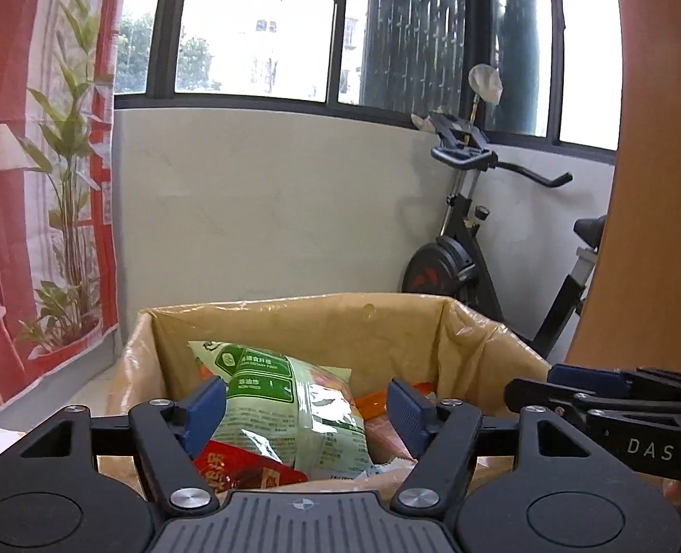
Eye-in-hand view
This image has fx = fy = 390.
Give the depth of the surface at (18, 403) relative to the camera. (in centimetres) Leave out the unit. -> 75.6
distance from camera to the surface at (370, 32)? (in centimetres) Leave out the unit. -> 156.0
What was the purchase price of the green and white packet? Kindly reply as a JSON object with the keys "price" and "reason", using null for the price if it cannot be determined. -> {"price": null, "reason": "The purchase price of the packet cannot be determined from the photo."}
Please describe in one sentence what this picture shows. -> A black gripper with blue pads is positioned before a brown-lined container of packaged goods, in a room with a patterned curtain, a row of windows and exercise equipment.
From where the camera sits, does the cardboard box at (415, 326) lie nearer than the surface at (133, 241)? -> yep
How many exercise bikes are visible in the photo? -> One exercise bike.
